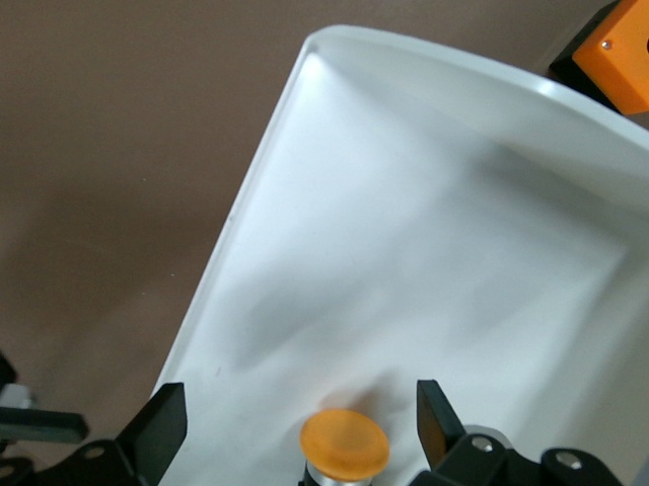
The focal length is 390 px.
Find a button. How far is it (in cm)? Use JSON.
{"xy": [343, 444], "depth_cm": 16.3}
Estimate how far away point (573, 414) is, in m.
0.187
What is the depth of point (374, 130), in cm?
16.6
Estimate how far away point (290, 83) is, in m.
0.160
